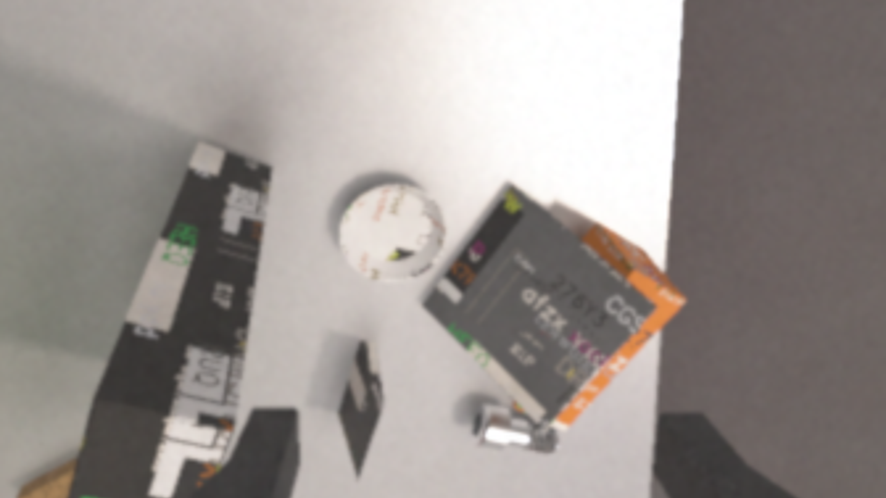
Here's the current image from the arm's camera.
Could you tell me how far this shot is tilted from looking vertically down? 30 deg.
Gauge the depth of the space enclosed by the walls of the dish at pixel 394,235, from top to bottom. 0.008 m.
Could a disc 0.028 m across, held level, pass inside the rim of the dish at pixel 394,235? Yep.
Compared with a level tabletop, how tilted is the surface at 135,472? 0 deg.
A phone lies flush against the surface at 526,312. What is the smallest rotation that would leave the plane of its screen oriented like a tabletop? 46 deg.
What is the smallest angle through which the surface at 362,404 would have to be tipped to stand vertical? 11 deg.
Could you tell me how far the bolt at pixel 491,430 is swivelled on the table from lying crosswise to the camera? 22 deg.
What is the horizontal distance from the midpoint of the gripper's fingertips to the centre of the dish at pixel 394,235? 0.055 m.
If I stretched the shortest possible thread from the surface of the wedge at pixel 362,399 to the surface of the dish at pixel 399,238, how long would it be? 0.044 m.
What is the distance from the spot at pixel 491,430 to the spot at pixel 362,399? 0.076 m.
